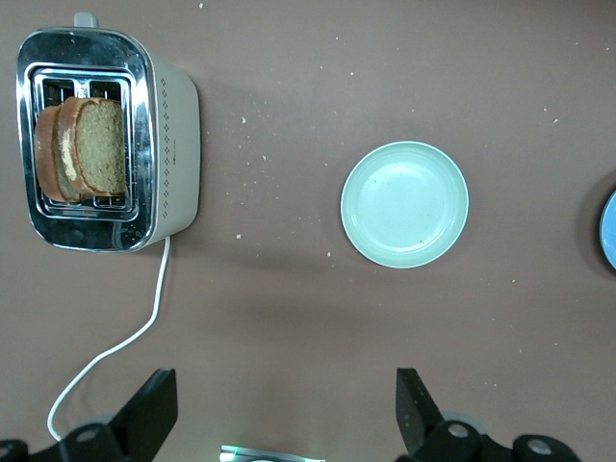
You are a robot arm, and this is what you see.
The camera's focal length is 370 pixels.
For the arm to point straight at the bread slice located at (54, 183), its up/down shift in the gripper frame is 96 millimetres up.
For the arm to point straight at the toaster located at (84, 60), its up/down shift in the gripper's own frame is 229 millimetres up.
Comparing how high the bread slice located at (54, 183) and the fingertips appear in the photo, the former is higher.
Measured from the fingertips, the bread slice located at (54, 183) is 356 millimetres away.
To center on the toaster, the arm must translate left.
